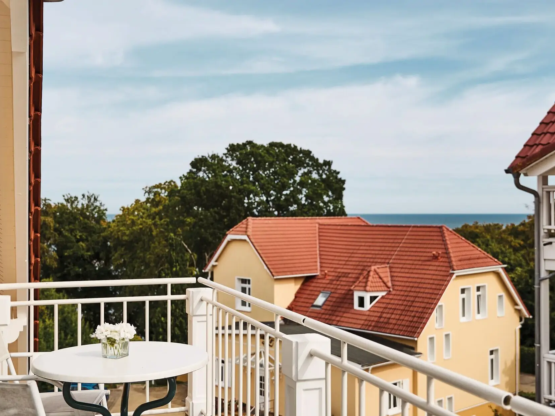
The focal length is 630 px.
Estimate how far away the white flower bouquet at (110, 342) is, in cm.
280.5
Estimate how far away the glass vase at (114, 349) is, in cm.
280.7
